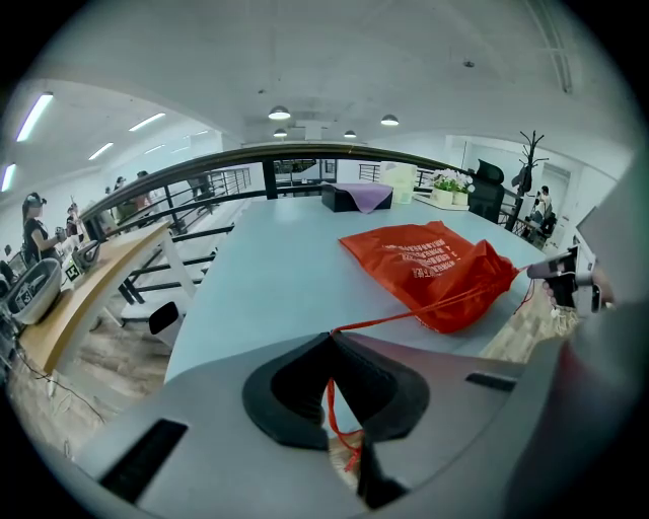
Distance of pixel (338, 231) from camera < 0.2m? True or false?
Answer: False
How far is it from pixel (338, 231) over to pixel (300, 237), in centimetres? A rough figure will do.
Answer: 9cm
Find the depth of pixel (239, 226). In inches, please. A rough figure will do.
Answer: Depth: 16in.
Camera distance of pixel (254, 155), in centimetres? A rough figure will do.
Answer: Pixel (254, 155) sits about 62cm away.
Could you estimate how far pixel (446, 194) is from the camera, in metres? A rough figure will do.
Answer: Roughly 0.64m from the viewpoint.
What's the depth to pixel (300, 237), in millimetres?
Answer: It's roughly 344mm from the lens.
